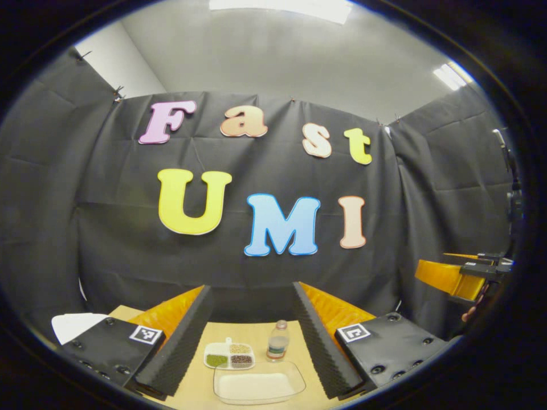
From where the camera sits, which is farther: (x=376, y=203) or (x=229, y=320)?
(x=376, y=203)

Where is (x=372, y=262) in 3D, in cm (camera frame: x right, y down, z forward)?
(52.4, 32.8, 79.5)

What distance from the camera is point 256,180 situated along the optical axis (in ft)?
2.792

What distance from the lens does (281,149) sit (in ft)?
2.950

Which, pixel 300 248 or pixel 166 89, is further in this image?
pixel 166 89

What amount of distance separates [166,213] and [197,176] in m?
0.248

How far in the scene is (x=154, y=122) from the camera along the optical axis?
74.8 centimetres

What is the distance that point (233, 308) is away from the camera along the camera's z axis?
28.94 inches

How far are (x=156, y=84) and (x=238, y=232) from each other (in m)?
2.406

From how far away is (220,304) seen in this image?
0.725 meters

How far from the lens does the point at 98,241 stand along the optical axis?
567 mm

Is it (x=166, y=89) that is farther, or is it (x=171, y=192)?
(x=166, y=89)

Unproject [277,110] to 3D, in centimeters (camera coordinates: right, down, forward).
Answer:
(4.0, -63.0, 93.5)

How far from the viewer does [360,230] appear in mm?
872

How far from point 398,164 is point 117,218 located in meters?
1.500

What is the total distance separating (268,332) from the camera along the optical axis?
1.960 feet

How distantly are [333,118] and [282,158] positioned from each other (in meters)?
0.498
